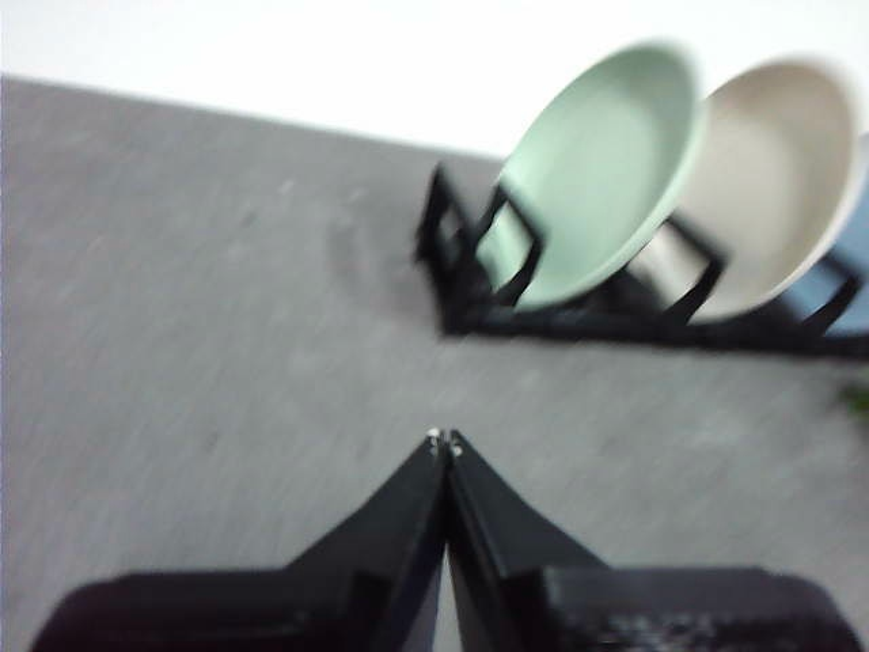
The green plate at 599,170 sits 37.5cm from the gripper's fingertips.
